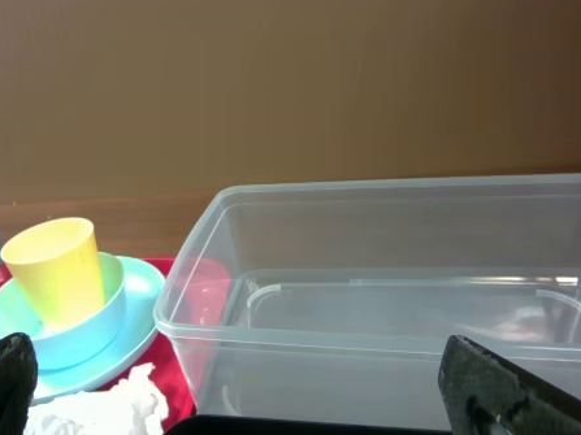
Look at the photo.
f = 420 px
Operator: sideways offset the cup near <50, 253> vs gripper
I need it in inches. Round it. Tell me briefly.
Robot: Estimate: 6 in to the left.
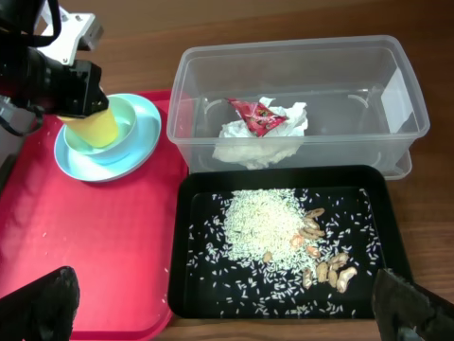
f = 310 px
Operator: sideways offset the red wrapper near <262, 119> vs gripper
I need it in inches. Round it. Tell me briefly.
Robot: Estimate: 2 in to the right.
